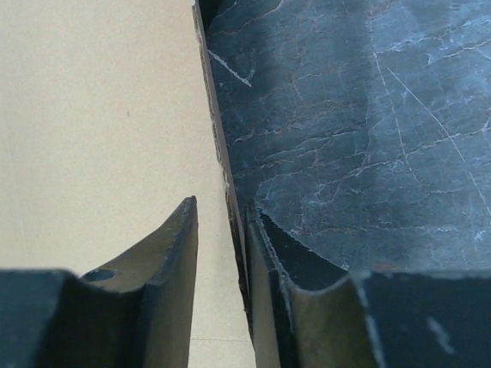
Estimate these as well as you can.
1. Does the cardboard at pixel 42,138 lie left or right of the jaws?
left
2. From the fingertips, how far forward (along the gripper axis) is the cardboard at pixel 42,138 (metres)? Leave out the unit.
0.100
